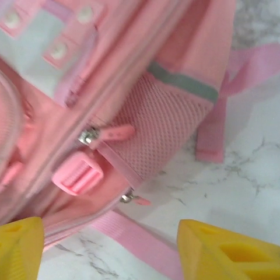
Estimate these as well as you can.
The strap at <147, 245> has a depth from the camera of 22 cm.
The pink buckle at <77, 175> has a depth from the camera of 17 cm.
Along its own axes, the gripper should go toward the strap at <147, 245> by 3 cm right and 11 cm down.
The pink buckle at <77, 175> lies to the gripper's left.
